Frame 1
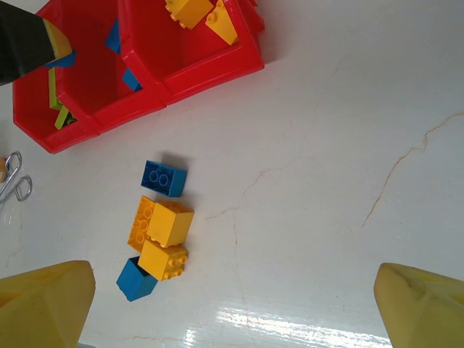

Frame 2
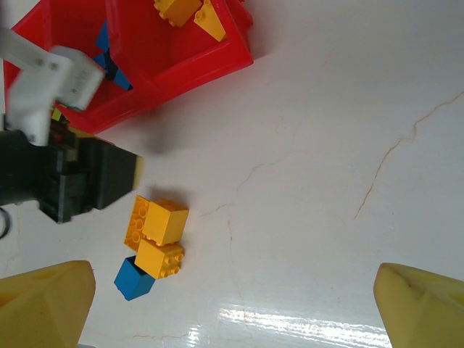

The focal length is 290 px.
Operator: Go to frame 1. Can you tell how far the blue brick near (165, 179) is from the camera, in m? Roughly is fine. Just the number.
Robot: 0.33
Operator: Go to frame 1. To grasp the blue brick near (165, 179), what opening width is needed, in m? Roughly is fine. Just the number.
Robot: 0.03
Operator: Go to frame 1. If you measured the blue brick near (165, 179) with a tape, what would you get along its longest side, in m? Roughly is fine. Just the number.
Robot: 0.05
